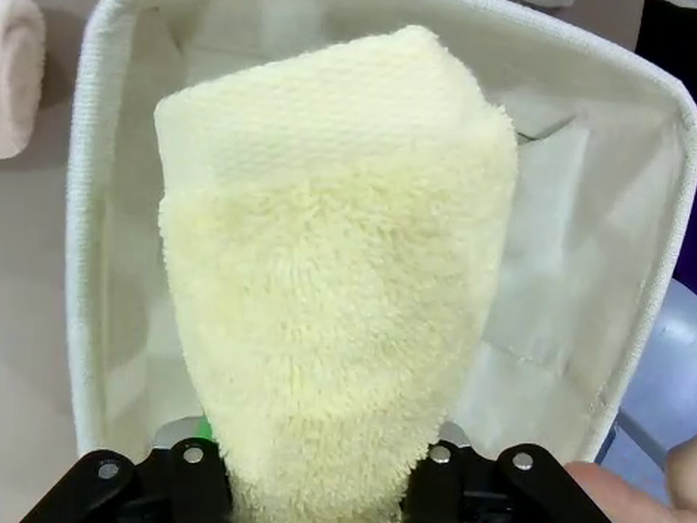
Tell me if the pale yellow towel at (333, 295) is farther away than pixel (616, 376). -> Nope
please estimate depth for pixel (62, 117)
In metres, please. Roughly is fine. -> Estimated at 0.21 m.
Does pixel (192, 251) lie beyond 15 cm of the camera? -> Nope
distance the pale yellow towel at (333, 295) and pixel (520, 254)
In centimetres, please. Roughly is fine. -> approx 21 cm
